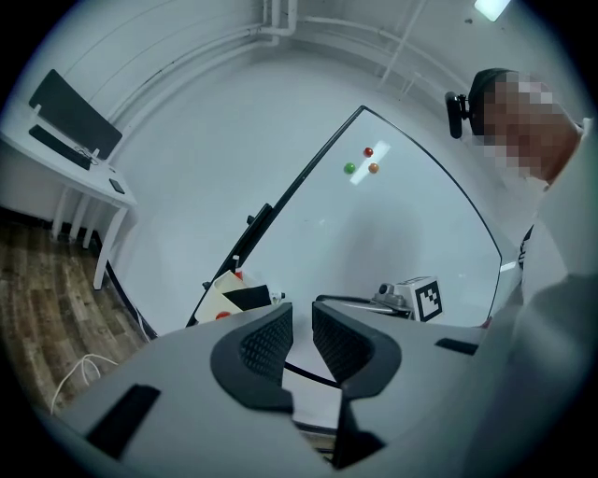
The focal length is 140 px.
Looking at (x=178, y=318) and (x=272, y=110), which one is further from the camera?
(x=272, y=110)

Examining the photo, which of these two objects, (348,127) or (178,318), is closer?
(178,318)

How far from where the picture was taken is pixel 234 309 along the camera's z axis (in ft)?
0.712

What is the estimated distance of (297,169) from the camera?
368mm

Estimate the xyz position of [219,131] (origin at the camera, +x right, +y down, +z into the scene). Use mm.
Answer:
(-278, -357, 378)

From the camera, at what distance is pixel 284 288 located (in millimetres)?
323

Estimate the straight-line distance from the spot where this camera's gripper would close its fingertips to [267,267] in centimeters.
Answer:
23.6

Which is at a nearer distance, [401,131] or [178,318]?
[178,318]

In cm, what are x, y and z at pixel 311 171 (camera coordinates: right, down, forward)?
(3.1, -17.7, 37.0)

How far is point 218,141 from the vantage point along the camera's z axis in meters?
0.371

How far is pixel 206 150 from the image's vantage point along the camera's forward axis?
0.364m

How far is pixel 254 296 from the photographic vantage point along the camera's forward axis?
24.0 cm

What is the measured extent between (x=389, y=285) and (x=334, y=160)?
354mm

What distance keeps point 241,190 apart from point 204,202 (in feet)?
0.368

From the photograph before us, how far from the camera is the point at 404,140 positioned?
41.9 cm

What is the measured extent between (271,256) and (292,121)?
43.6 cm

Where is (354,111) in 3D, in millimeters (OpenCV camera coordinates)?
(210, -482, 423)

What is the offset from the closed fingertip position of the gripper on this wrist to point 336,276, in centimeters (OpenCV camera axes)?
(8.1, 4.9, 22.3)

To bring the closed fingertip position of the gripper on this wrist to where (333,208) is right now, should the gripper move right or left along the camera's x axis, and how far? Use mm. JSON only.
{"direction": "right", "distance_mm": 76}

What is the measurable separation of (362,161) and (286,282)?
1.352 ft

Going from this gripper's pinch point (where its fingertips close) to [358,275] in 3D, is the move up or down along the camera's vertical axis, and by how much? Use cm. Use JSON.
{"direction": "down", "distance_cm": 5.0}

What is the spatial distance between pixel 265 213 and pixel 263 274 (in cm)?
15.0

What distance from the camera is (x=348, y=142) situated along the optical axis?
394 millimetres

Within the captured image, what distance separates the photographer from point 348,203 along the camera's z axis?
361 mm

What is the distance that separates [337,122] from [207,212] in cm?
50.6
